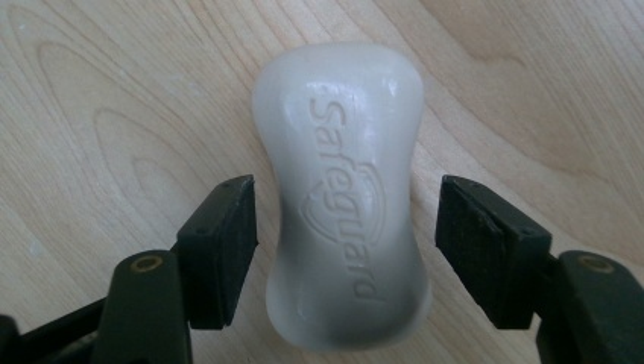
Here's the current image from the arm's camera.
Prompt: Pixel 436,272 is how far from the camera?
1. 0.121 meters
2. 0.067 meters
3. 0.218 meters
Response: 1. 0.121 meters

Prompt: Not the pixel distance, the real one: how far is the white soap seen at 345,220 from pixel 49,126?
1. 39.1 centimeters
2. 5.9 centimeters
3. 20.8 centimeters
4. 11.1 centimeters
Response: 4. 11.1 centimeters

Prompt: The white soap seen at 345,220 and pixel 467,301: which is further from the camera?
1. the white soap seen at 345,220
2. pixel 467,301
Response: 2. pixel 467,301

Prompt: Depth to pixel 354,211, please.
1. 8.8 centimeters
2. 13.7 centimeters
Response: 1. 8.8 centimeters

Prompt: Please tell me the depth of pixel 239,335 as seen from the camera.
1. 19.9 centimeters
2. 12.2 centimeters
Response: 2. 12.2 centimeters

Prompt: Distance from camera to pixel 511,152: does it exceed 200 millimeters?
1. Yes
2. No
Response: 2. No

